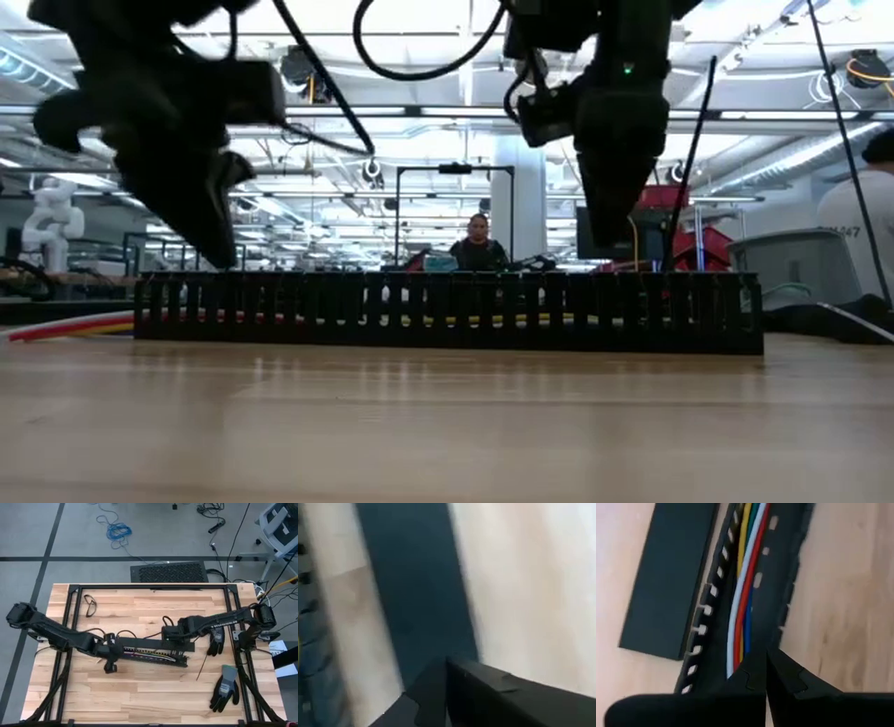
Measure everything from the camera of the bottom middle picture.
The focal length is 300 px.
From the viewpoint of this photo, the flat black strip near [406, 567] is 17.1 centimeters away.
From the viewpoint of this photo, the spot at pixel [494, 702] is 6.7 centimeters away.
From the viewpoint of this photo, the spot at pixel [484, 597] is 18.2 centimeters away.
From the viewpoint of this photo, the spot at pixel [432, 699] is 6.9 centimeters away.
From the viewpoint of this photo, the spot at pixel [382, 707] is 18.6 centimeters away.
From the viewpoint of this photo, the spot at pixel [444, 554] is 17.4 centimeters away.
